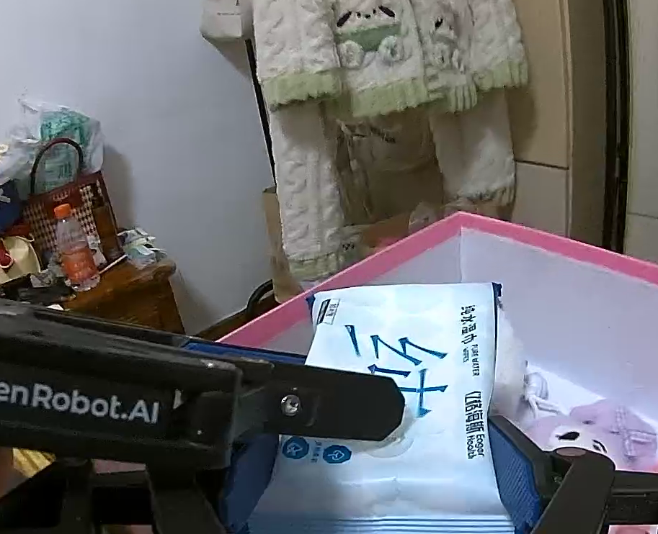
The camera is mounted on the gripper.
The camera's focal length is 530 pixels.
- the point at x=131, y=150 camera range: 4.4 ft
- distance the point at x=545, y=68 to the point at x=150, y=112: 3.2 ft
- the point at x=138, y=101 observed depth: 4.3 ft
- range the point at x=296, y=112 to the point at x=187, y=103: 2.0 ft
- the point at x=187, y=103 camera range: 4.5 ft
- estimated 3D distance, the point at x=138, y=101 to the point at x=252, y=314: 2.4 ft
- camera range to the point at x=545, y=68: 3.5 ft
